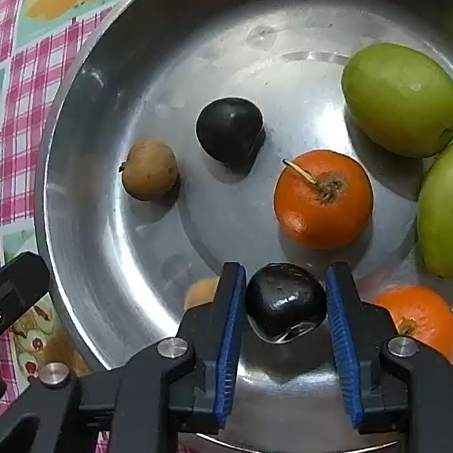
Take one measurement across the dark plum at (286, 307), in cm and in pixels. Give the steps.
Physical size: about 2.6 cm
Endpoints: (265, 265), (301, 336)
Size in the image = sqrt((301 - 265)^2 + (336 - 265)^2) = 80 px
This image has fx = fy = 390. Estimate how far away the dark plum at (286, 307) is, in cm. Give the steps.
Distance = focal length * physical size / size in the image = 390 * 2.6 / 80 = 12.7 cm
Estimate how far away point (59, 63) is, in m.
0.211
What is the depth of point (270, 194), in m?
0.168
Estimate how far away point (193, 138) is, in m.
0.180
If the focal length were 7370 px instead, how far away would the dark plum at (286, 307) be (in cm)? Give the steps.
Distance = focal length * physical size / size in the image = 7370 * 2.6 / 80 = 239.5 cm
